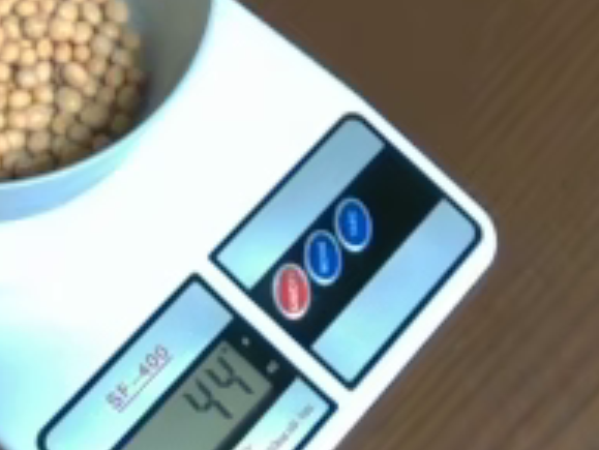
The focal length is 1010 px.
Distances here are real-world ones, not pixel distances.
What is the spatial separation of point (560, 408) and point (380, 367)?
6.1 centimetres

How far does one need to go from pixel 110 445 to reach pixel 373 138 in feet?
0.411

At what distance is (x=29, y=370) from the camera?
0.265 metres

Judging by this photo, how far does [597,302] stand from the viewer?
0.340 metres

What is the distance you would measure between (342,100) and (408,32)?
56 mm

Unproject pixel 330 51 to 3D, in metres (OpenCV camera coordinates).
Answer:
(0.008, -0.058, 0.358)

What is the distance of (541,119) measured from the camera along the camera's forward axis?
0.364m

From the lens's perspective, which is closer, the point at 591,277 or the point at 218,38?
the point at 218,38

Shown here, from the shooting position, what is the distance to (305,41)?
35.7cm

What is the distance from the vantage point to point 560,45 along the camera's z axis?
0.379m

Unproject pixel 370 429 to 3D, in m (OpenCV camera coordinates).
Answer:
(0.020, 0.061, 0.305)

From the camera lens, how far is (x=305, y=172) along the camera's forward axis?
31.2 cm

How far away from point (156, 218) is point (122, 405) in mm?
56

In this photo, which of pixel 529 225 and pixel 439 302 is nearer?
pixel 439 302

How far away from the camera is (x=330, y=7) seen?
365 mm

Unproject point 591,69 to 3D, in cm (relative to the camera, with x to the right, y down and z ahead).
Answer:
(9.5, -5.1, 37.8)

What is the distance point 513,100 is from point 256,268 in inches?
4.68

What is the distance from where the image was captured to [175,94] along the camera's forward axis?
0.236m

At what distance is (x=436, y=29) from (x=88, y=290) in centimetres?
16.1

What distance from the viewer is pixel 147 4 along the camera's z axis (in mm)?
288
